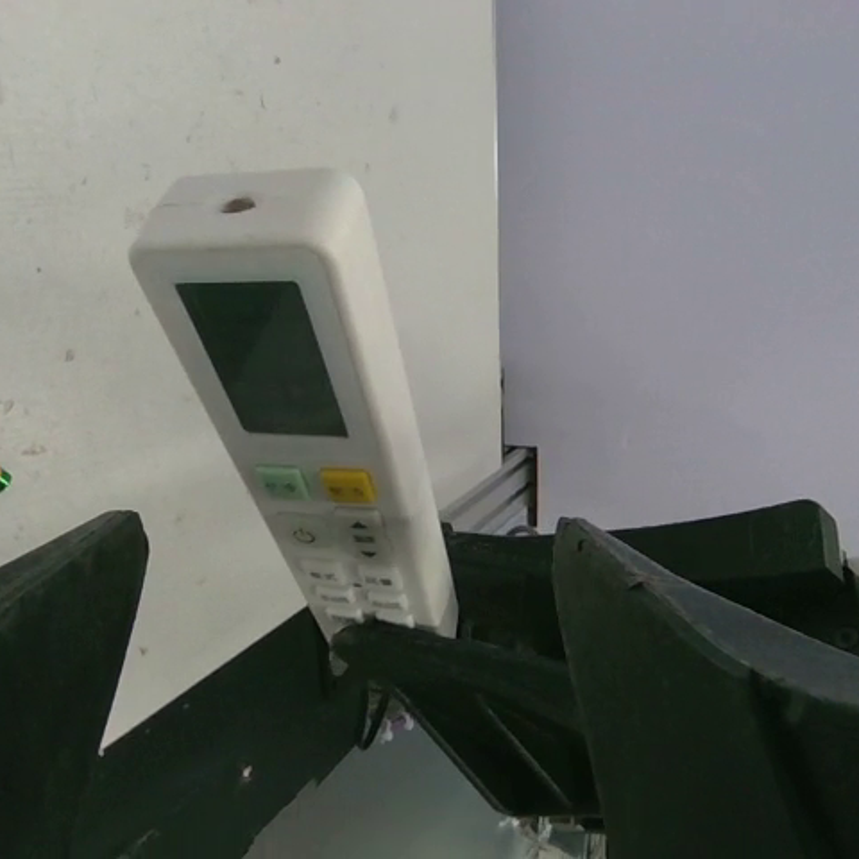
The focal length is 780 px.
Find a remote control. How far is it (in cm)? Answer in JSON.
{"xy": [290, 412], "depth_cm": 14.1}
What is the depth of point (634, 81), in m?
0.70
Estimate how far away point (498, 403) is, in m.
0.77
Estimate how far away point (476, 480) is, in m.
0.74
